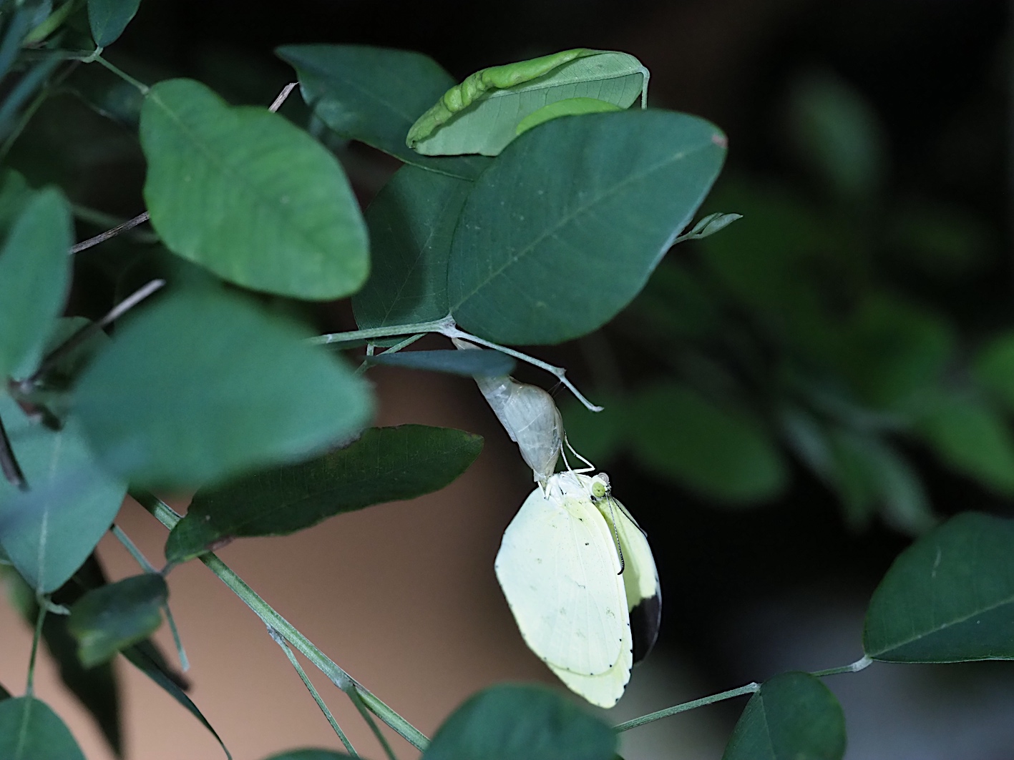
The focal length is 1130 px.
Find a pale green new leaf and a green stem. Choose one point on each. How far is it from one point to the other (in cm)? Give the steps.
Pale green new leaf: at (522, 99), depth ≈ 11.3 cm
Green stem: at (688, 706), depth ≈ 12.0 cm
Gap across the image ≈ 6.5 cm
Depth gap = 12.0 − 11.3 = 0.7 cm
Straight-line distance = √(gap across the image² + depth gap²) = √(6.5² + 0.7²) = 6.5 cm
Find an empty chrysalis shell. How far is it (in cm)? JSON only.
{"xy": [525, 419], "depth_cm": 12.1}
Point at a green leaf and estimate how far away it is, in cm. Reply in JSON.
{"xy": [326, 485], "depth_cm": 11.1}
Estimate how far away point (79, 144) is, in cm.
17.5
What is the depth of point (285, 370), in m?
0.079
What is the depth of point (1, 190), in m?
0.114
